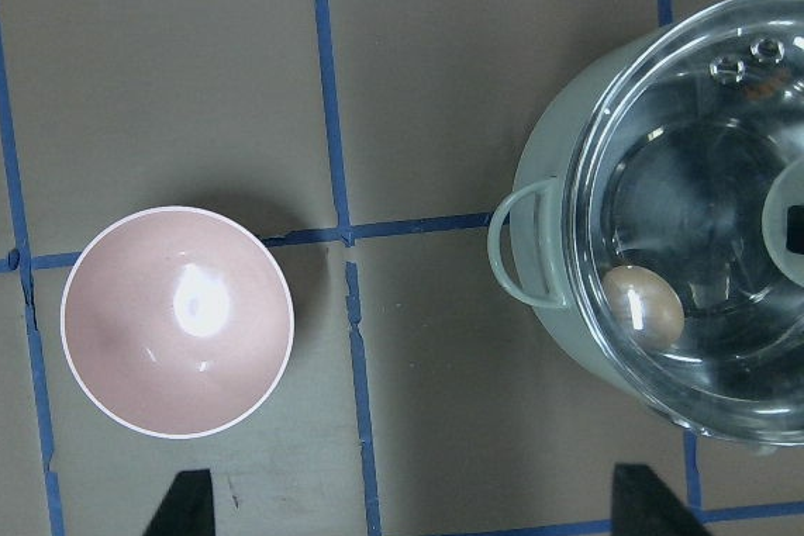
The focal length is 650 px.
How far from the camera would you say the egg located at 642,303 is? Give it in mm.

394

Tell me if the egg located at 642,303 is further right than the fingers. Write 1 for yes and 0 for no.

1

